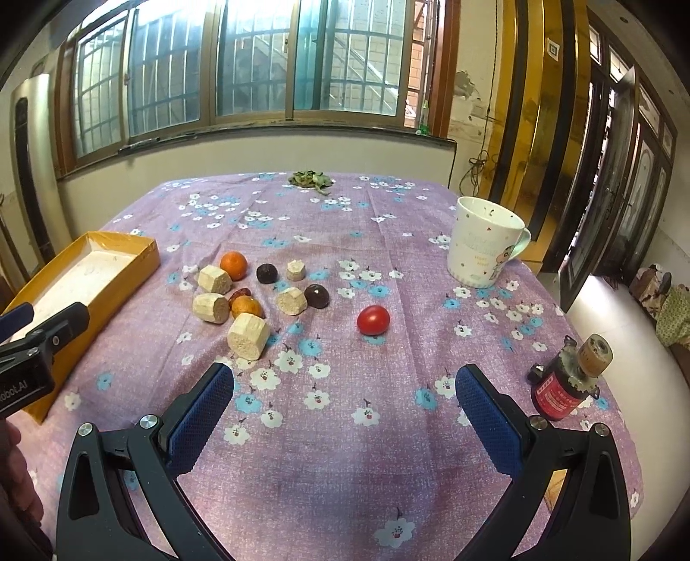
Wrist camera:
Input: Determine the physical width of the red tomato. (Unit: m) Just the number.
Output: 0.032
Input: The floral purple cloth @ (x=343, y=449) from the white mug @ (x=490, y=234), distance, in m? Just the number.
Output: 0.276
